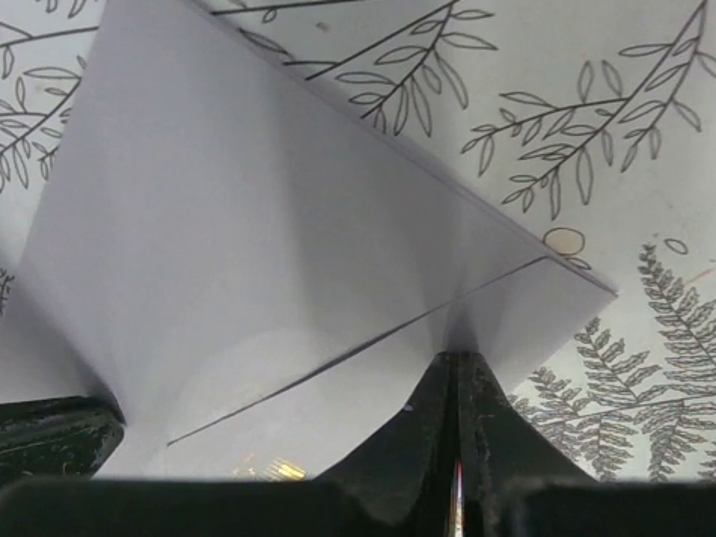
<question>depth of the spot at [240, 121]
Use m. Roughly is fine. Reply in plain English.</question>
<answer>The camera is separated from the spot at [240, 121] by 0.13 meters.</answer>
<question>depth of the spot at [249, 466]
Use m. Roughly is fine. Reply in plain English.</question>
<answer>The camera is separated from the spot at [249, 466] by 0.19 meters.</answer>
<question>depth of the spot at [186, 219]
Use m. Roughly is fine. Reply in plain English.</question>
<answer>The camera is separated from the spot at [186, 219] by 0.15 meters.</answer>
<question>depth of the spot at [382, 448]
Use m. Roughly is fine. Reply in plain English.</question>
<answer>The camera is separated from the spot at [382, 448] by 0.09 meters.</answer>
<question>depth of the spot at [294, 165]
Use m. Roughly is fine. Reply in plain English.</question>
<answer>The camera is separated from the spot at [294, 165] by 0.13 meters.</answer>
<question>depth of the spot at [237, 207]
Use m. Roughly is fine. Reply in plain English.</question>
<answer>The camera is separated from the spot at [237, 207] by 0.14 meters.</answer>
